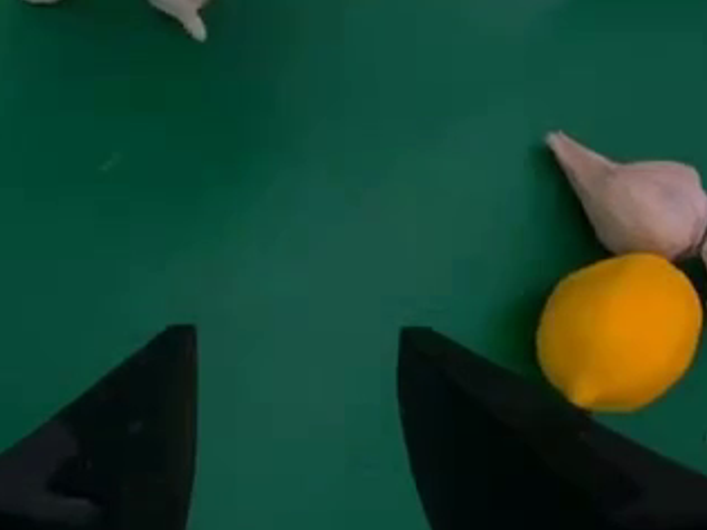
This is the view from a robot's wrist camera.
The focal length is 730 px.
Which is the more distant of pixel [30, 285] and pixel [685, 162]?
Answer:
pixel [685, 162]
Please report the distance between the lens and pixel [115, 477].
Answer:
61 millimetres
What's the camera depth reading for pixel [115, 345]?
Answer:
231 millimetres
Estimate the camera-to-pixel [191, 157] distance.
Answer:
260 millimetres
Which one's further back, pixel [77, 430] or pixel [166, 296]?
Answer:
pixel [166, 296]
